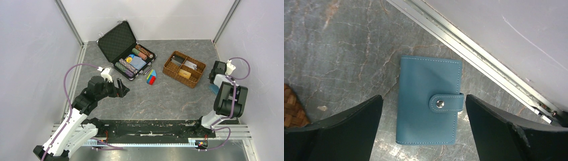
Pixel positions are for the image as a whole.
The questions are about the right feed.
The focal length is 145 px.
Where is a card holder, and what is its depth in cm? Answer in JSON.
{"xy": [427, 100], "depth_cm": 17.0}
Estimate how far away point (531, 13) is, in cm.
12.9
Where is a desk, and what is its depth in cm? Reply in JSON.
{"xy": [334, 50], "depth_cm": 16.9}
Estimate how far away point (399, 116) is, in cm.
16.8
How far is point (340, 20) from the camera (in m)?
0.168
